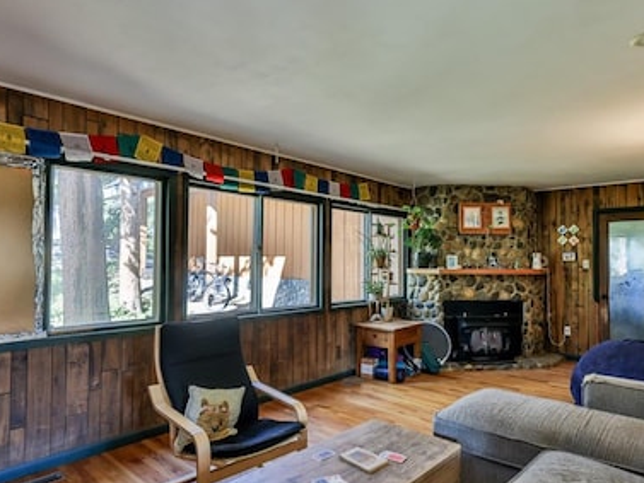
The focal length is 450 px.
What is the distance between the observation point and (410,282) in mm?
5870

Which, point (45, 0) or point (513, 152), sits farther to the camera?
point (513, 152)

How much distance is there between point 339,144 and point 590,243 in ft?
12.7

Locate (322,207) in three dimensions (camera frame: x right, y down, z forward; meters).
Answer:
(0.03, -0.33, 4.80)

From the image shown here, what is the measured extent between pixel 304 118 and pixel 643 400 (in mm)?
2787

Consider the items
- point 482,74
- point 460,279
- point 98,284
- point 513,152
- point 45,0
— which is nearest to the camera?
point 45,0

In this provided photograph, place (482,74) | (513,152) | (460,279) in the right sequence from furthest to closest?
(460,279), (513,152), (482,74)

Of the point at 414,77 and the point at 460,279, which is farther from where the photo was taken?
the point at 460,279

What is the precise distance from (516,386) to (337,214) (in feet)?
8.73

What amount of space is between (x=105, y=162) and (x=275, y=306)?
192 cm

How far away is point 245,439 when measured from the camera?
232 cm

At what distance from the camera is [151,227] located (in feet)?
11.7

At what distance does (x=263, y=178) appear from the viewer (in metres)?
4.11

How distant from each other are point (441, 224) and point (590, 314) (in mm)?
2342

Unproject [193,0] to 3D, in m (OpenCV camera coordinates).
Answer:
(-0.51, -0.98, 2.03)

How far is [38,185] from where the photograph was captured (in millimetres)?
2978

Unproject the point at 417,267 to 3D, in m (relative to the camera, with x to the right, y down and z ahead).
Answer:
(1.27, 0.35, 5.76)

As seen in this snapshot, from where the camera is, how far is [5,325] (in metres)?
2.80

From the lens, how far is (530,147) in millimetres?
4053

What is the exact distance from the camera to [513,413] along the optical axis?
2.12 m

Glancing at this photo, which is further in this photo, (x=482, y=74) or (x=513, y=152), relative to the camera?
(x=513, y=152)

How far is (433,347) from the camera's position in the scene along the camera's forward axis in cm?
519

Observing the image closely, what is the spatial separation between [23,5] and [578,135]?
3.71 metres
